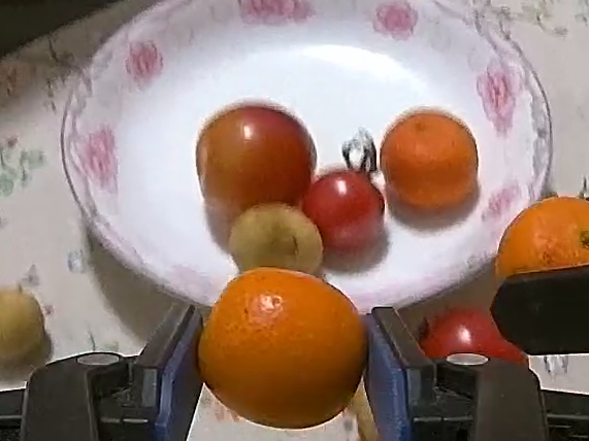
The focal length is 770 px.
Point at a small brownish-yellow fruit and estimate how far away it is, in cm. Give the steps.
Location: (275, 239)
Endpoints: (228, 237), (321, 241)
Size in pixels = √((321 − 228)² + (241 − 237)²) = 93 px
True size ≈ 3.0 cm
Depth = focal length × true size / size in pixels = 770 × 3.0 / 93 = 24.8 cm
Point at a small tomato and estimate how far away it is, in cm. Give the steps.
Location: (346, 210)
Endpoints: (324, 174), (370, 246)
Size in pixels = √((370 − 324)² + (246 − 174)²) = 85 px
True size ≈ 2.9 cm
Depth = focal length × true size / size in pixels = 770 × 2.9 / 85 = 26.3 cm
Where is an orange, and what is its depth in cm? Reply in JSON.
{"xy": [284, 347], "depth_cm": 13.3}
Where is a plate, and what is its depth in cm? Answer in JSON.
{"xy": [129, 218], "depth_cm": 26.3}
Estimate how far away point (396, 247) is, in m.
0.270
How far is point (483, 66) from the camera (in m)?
0.311
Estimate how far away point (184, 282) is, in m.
0.232
